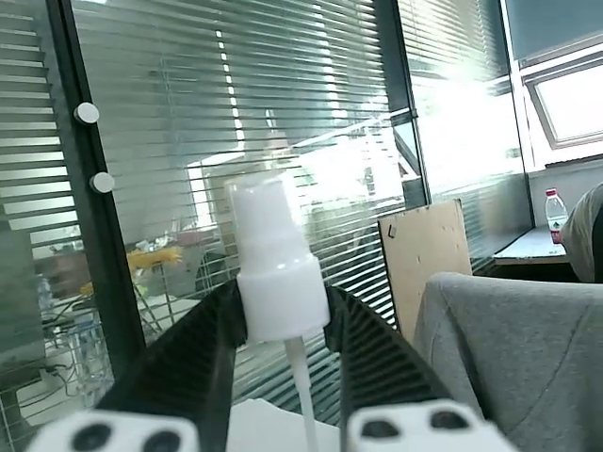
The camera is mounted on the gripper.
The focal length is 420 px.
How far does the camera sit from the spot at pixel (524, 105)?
1.794 metres
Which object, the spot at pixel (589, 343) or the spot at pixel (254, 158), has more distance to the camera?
The spot at pixel (254, 158)
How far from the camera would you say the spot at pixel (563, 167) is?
1.720 metres
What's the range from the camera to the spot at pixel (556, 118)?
1.741 metres
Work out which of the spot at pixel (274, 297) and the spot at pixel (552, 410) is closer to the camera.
The spot at pixel (274, 297)
